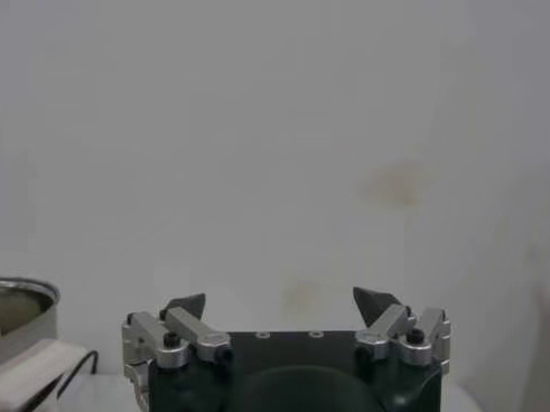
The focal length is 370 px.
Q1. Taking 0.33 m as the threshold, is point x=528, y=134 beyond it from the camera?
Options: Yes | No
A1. Yes

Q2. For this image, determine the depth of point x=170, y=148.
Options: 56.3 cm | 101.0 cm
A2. 56.3 cm

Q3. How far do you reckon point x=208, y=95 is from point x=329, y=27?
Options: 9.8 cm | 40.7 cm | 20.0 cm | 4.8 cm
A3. 20.0 cm

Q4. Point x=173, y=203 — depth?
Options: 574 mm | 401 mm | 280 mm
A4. 574 mm

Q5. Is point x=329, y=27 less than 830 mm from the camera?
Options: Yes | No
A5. Yes

